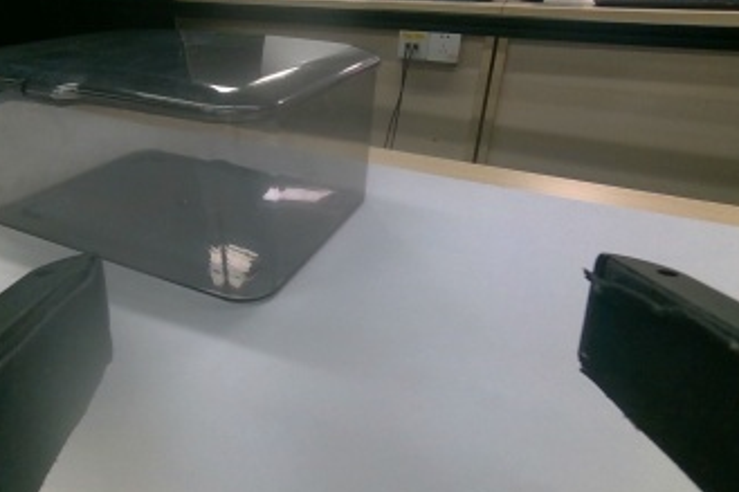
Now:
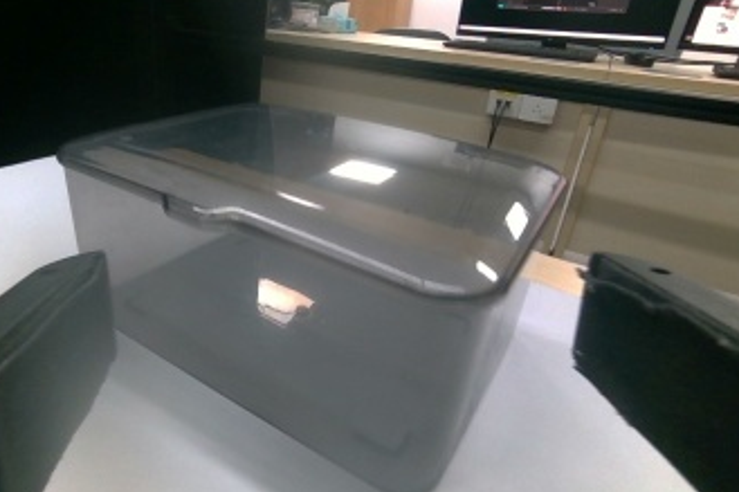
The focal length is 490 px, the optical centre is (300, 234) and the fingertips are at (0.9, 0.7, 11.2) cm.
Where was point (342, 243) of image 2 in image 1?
[159, 92]
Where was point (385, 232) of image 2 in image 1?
[190, 79]
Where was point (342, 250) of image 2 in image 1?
[158, 96]
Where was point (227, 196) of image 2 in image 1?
[76, 75]
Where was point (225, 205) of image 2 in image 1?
[71, 81]
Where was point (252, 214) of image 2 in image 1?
[94, 85]
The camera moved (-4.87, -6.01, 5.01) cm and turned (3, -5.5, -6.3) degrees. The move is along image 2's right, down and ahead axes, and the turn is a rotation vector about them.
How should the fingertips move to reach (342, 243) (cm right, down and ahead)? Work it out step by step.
Match in image 1: (159, 92)
Lens distortion: small
With the camera's turn undone = (159, 92) rotated by (-3, 5.5, 6.3) degrees = (225, 111)
Parallax in y = 111 - 243 = -132 px
Pixels from centre = 111 - 234 = -123 px
Depth = (focal length * move down - pixels from centre * move ahead) / parallax = (490 * (-6.01) - (-123) * 5.01) / (-132) = (-2944.9 - (-616.23)) / (-132) = -2328.67 / (-132) = 17.6 cm
Right of the camera = (x - centre x) * depth / focal length = (342 - 300) * 17.6 / 490 = 1.5 cm
Down from the camera = (y - centre y) * depth / focal length = (243 - 234) * 17.6 / 490 = 0.3 cm
Offset = (right, down, depth) - fingertips = (1.5, 0.3, 17.6) - (0.9, 0.7, 11.2) = (0.6, -0.4, 6.4) cm
Would the fingertips close on that exact spot? no
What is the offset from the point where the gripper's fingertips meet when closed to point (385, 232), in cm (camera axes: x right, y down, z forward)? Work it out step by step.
Match in image 1: (190, 79)
Lens distortion: small
With the camera's turn undone = (190, 79) rotated by (-3, 5.5, 6.3) degrees = (255, 101)
Parallax in y = 101 - 232 = -131 px
Pixels from centre = 101 - 234 = -133 px
Depth = (focal length * move down - pixels from centre * move ahead) / parallax = (490 * (-6.01) - (-133) * 5.01) / (-131) = (-2944.9 - (-666.33)) / (-131) = -2278.57 / (-131) = 17.4 cm
Right of the camera = (x - centre x) * depth / focal length = (385 - 300) * 17.4 / 490 = 3.0 cm
Down from the camera = (y - centre y) * depth / focal length = (232 - 234) * 17.4 / 490 = -0.1 cm
Offset = (right, down, depth) - fingertips = (3.0, -0.1, 17.4) - (0.9, 0.7, 11.2) = (2.1, -0.8, 6.2) cm
Would the fingertips close on that exact spot? no
